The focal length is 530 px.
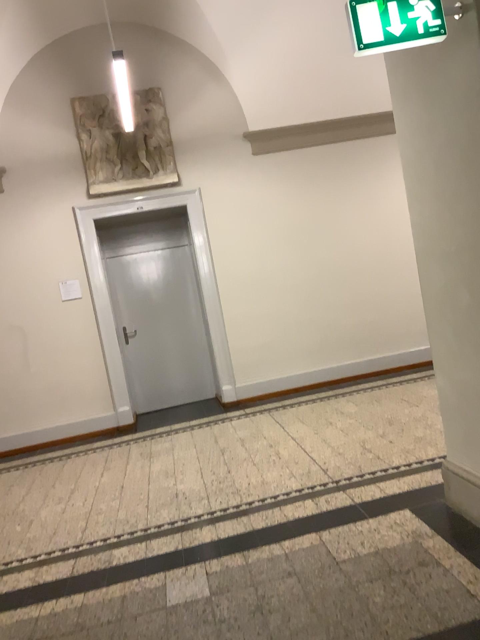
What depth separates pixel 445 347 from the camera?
2.68 metres

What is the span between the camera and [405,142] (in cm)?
262

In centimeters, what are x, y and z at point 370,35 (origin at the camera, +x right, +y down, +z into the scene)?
(52, -109, 210)

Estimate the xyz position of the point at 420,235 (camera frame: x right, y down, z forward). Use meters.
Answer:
(0.89, -0.38, 2.60)

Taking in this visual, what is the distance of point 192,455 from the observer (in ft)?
14.6

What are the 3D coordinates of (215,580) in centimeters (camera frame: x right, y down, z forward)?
(-11, 125, 249)

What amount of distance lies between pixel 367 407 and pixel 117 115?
337 cm

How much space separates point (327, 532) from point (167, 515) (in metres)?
1.08

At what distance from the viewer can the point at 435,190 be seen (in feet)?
8.00

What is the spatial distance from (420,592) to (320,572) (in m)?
0.45

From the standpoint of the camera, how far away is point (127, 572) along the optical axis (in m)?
2.71

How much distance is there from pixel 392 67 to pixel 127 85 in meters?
2.29

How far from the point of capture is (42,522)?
11.7 feet

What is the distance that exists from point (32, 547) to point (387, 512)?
210 cm

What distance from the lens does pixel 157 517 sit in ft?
10.9

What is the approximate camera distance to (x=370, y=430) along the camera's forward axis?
14.0 ft

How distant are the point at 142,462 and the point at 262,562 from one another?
214 centimetres

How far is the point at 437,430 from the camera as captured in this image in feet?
13.4
